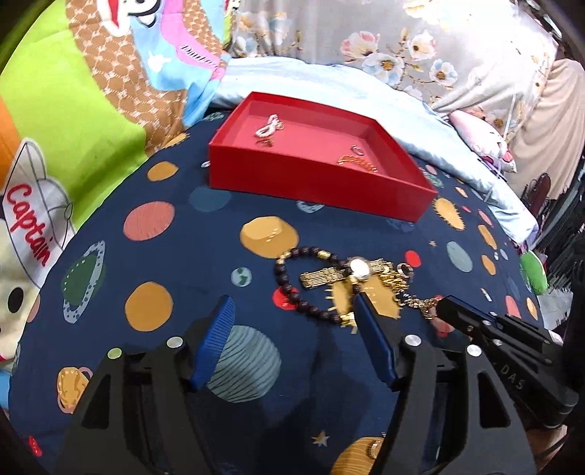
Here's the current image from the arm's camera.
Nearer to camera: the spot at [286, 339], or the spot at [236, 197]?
spot at [286, 339]

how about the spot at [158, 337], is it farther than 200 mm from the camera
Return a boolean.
False

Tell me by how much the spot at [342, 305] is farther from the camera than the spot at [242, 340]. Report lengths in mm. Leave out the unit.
32

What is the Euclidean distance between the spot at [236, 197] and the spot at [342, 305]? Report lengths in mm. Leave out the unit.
135

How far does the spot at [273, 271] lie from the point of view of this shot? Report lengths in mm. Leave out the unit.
163

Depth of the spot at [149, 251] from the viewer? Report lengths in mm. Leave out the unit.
147

